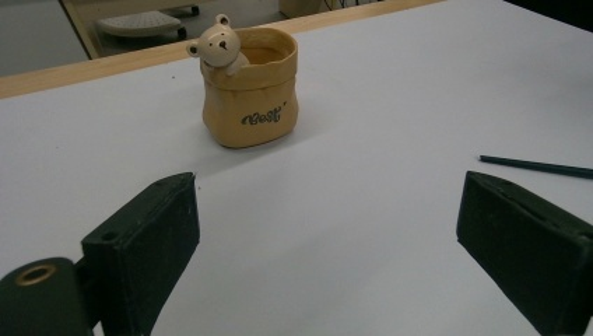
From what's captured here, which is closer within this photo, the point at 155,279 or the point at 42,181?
the point at 155,279

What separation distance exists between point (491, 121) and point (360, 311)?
0.805 feet

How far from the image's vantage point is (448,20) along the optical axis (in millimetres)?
486

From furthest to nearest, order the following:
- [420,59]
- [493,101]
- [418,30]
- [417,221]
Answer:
[418,30]
[420,59]
[493,101]
[417,221]

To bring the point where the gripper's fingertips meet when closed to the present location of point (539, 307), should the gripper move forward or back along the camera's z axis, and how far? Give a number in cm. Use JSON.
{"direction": "back", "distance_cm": 4.5}

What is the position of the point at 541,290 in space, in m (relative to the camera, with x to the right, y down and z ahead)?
(0.055, 0.027, 0.067)

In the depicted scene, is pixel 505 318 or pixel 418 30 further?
pixel 418 30

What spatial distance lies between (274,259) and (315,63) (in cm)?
26.2

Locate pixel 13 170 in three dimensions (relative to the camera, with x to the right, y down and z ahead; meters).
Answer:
(-0.231, 0.002, 0.246)

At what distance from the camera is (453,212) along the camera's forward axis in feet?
0.750

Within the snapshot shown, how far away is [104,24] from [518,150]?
1930 millimetres

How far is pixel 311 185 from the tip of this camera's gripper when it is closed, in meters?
0.129

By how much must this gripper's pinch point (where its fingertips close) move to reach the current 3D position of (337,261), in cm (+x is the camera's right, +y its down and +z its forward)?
(1.7, 5.4, 8.6)

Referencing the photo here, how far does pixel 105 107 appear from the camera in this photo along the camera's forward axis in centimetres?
30.5

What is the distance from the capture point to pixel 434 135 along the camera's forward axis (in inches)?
11.38

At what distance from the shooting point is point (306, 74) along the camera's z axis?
0.359m

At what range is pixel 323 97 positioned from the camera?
328mm

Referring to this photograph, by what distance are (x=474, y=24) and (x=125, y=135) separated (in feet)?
1.709

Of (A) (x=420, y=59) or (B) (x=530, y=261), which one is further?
(A) (x=420, y=59)

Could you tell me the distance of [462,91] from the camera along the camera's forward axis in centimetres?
34.2

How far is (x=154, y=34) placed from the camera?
1615mm

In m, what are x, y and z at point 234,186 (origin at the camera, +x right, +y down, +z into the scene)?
(-0.049, 0.015, 0.239)

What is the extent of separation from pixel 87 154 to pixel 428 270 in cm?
28.4

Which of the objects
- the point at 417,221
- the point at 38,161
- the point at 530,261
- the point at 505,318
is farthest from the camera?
the point at 38,161

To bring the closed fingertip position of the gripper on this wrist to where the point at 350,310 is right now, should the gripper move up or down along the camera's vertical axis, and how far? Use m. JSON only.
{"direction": "down", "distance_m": 0.076}

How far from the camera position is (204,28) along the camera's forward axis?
6.048ft

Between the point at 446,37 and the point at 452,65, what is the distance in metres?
0.087
